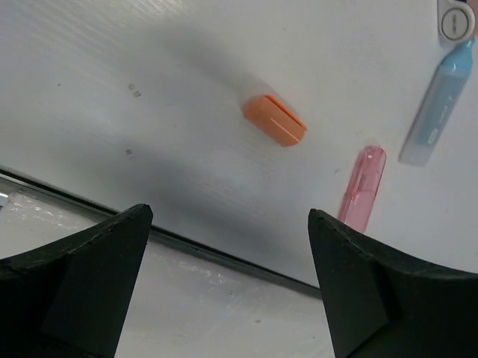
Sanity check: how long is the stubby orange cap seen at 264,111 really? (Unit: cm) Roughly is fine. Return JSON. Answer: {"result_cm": 4}
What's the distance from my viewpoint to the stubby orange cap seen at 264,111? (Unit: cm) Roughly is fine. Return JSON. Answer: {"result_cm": 19}
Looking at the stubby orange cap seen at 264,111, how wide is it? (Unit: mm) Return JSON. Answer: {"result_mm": 21}
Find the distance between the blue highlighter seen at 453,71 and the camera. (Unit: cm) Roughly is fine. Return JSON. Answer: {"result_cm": 21}
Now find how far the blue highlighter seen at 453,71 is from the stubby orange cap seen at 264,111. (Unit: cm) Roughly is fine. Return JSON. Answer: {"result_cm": 15}
